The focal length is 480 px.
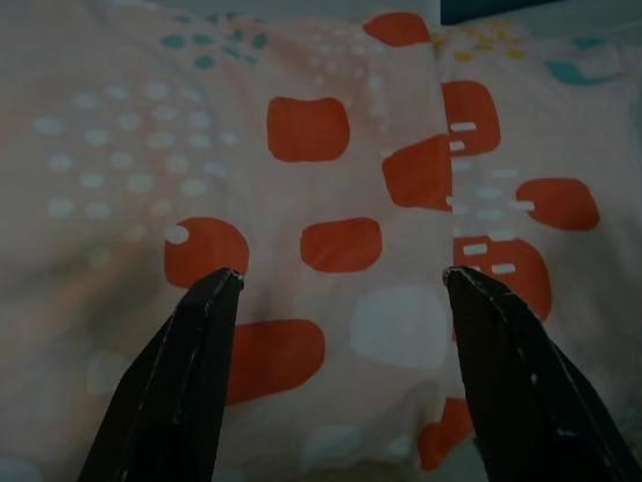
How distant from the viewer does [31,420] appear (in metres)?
0.233

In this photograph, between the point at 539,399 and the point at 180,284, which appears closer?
the point at 539,399

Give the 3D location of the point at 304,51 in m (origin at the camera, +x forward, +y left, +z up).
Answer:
(0.343, 0.012, 0.138)

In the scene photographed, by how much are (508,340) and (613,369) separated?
0.297 metres

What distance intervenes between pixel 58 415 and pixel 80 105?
0.173 metres

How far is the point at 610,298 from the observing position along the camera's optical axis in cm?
32.0

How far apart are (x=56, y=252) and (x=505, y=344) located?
0.766 feet

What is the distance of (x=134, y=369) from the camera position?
7.8 cm

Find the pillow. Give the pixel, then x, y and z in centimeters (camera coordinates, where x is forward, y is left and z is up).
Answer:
[318,189], at (29.2, 0.2, 3.2)

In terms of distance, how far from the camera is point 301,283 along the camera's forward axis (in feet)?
0.847

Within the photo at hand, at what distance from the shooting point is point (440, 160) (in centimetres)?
29.1

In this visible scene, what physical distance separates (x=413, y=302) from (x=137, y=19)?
27.9 centimetres

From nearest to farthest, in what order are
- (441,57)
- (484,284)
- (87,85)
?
1. (484,284)
2. (87,85)
3. (441,57)

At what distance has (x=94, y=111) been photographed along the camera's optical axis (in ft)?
0.913

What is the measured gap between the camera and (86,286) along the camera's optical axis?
0.243m

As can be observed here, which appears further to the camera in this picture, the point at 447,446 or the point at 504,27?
the point at 504,27

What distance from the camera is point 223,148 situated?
0.295 meters

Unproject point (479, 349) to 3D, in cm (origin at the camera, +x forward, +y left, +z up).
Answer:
(9.5, -3.2, -2.2)
